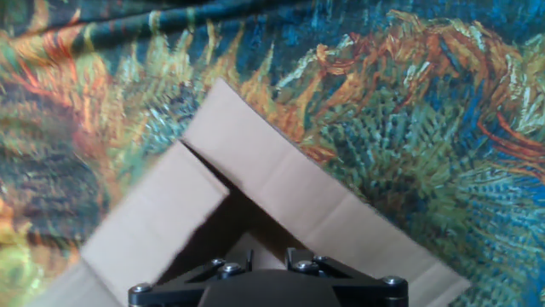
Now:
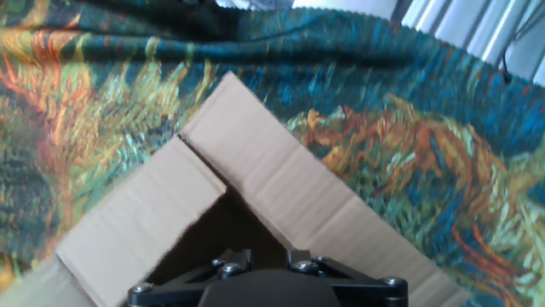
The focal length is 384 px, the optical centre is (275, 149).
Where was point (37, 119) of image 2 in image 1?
[65, 114]
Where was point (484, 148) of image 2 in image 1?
[495, 40]
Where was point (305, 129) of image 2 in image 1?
[316, 64]
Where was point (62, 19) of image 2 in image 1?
[64, 17]
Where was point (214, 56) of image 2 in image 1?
[214, 15]
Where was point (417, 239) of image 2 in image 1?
[446, 141]
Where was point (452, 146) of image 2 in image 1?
[463, 45]
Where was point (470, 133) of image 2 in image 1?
[478, 29]
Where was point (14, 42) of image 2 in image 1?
[26, 48]
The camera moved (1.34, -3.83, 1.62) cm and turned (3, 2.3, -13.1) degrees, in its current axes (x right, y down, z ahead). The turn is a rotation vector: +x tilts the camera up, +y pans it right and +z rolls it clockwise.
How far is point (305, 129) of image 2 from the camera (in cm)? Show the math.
Same point in image 1: (316, 64)
Lens distortion: small
Without the rotation = (316, 64) rotated by (-3, -2.3, 13.1) degrees = (316, 95)
Shift in y = 95 - 129 = -34 px
Pixels from centre = 95 - 149 = -54 px
Depth = (focal length * move down - pixels from centre * move ahead) / shift = (384 * (-3.83) - (-54) * 1.62) / (-34) = (-1470.72 - (-87.48)) / (-34) = -1383.24 / (-34) = 40.7 cm
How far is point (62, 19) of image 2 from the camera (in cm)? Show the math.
Same point in image 1: (64, 17)
Lens distortion: small
Without the rotation = (64, 17) rotated by (-3, -2.3, 13.1) degrees = (82, -9)
Shift in y = -9 - 19 = -28 px
Pixels from centre = -9 - 149 = -158 px
Depth = (focal length * move down - pixels from centre * move ahead) / shift = (384 * (-3.83) - (-158) * 1.62) / (-28) = (-1470.72 - (-255.96)) / (-28) = -1214.76 / (-28) = 43.4 cm
